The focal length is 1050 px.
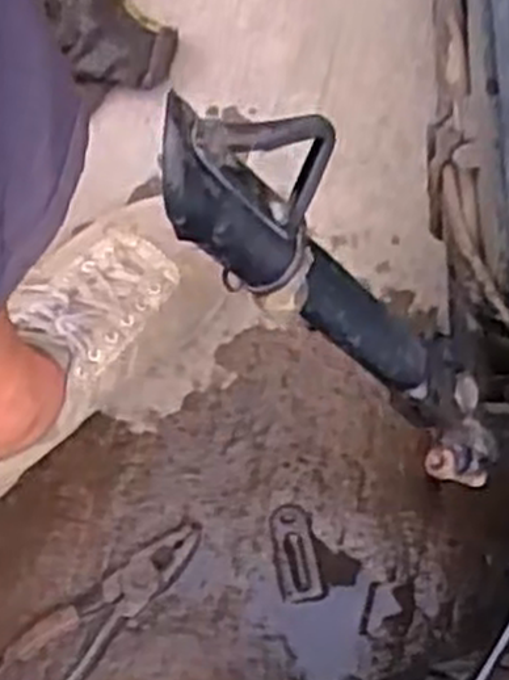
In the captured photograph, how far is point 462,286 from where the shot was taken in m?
0.528

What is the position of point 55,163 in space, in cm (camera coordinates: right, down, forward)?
(-9.3, -8.2, 49.5)

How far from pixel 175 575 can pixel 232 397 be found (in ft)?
0.420

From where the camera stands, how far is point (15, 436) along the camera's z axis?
0.619 metres

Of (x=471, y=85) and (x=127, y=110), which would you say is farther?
(x=127, y=110)

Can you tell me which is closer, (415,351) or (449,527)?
(415,351)

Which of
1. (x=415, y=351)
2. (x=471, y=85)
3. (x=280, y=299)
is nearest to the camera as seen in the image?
(x=280, y=299)

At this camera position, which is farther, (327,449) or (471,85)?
(327,449)

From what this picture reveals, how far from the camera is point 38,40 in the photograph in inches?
18.27

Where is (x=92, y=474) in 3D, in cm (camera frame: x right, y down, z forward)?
(-10.9, 9.1, 70.0)

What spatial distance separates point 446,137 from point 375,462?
240 millimetres

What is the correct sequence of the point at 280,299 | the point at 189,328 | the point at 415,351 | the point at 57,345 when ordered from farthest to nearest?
1. the point at 189,328
2. the point at 57,345
3. the point at 415,351
4. the point at 280,299

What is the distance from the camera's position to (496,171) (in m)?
0.491

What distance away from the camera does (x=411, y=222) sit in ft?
2.494

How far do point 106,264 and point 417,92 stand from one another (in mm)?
267

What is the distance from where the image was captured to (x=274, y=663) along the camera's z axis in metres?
0.659

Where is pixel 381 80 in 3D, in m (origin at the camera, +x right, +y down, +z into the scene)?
(0.094, -0.192, 0.801)

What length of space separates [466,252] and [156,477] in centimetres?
28.2

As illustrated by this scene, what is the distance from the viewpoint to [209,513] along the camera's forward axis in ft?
2.266

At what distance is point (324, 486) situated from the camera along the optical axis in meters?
0.694

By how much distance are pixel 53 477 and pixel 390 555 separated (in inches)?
9.10

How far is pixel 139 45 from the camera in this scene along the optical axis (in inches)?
30.36

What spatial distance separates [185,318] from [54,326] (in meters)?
0.106
